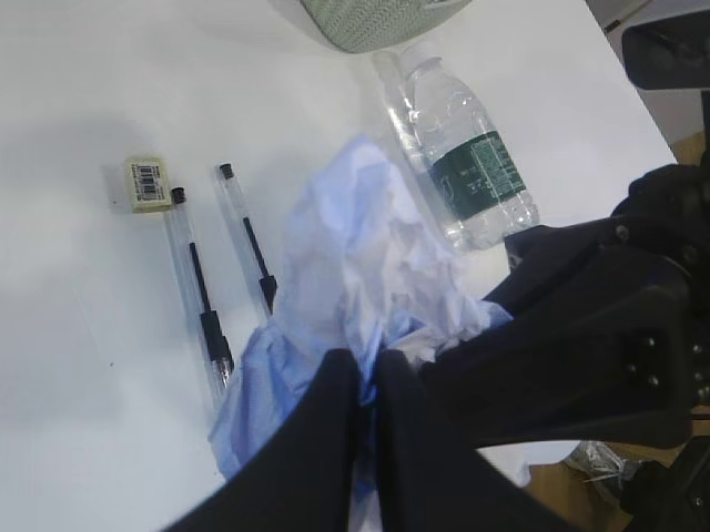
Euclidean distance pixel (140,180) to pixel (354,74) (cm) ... 20.5
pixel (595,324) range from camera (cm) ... 13.4
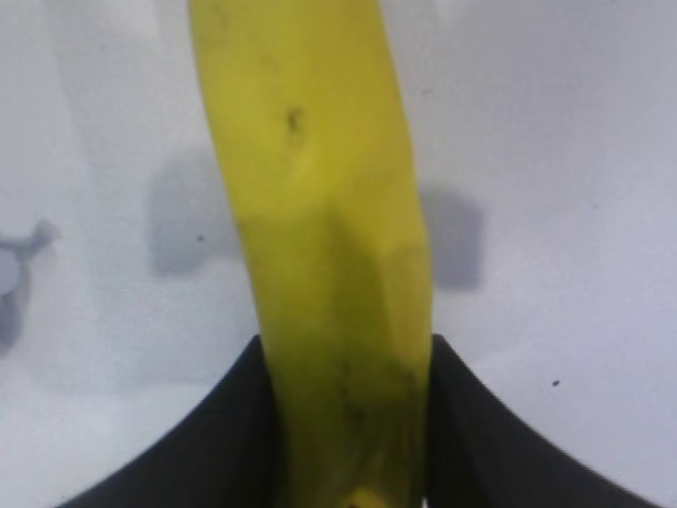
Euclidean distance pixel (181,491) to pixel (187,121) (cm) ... 7.0
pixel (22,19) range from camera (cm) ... 10.0
